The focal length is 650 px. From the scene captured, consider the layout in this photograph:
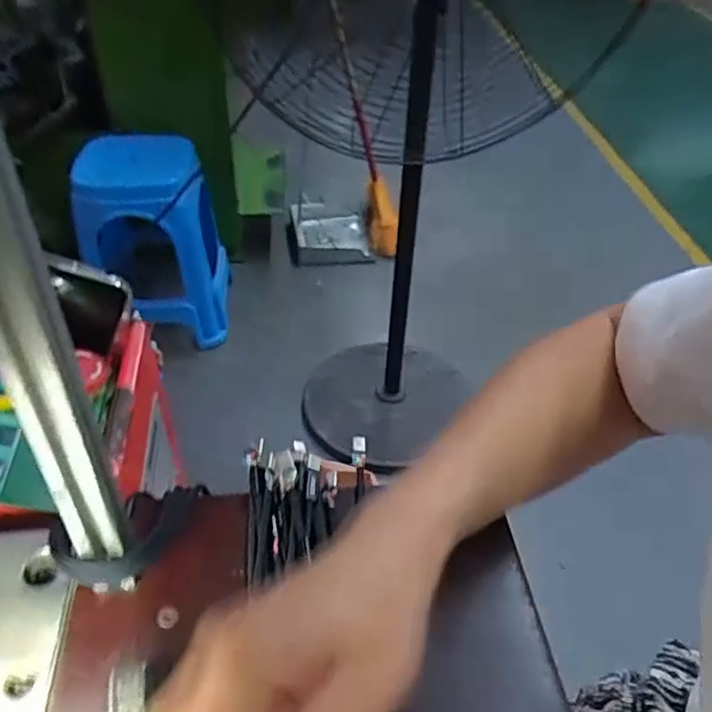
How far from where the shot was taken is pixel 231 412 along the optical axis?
171.7 cm

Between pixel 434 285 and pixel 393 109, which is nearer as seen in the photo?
pixel 434 285

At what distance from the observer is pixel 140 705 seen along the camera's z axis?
0.875 ft

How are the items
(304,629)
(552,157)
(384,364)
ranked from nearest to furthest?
1. (304,629)
2. (552,157)
3. (384,364)

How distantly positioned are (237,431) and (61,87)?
1.080m

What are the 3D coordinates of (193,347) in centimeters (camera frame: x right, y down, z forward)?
(-44.1, -2.4, 176.6)

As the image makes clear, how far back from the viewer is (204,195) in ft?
5.849

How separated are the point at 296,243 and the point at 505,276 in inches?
35.17

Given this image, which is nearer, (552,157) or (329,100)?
(552,157)

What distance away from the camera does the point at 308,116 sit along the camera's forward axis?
2.048 metres

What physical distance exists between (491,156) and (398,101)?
3.709ft

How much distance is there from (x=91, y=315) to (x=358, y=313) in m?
1.254

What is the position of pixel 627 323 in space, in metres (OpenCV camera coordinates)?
(0.141, -0.017, 0.336)

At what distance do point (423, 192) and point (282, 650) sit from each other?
1.136m

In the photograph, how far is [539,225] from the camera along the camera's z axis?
135.0 cm

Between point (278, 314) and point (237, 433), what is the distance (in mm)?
357

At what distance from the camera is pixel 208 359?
1766 millimetres

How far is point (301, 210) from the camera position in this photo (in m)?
2.334

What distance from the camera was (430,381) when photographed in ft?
5.576

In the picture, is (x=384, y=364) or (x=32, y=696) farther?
(x=384, y=364)

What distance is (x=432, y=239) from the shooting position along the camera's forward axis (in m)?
1.406

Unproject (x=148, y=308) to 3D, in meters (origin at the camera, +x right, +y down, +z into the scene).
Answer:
(-0.543, -0.125, 1.698)

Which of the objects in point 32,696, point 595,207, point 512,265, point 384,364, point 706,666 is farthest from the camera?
point 384,364
